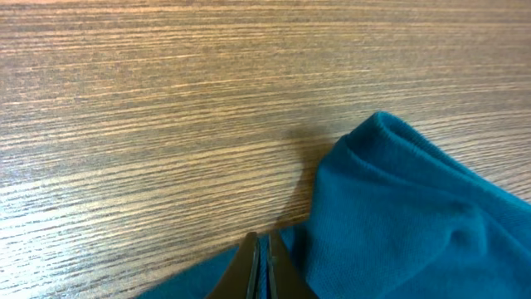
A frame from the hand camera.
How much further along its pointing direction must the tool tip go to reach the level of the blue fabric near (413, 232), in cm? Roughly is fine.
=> 2 centimeters
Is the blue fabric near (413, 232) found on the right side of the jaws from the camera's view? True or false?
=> true
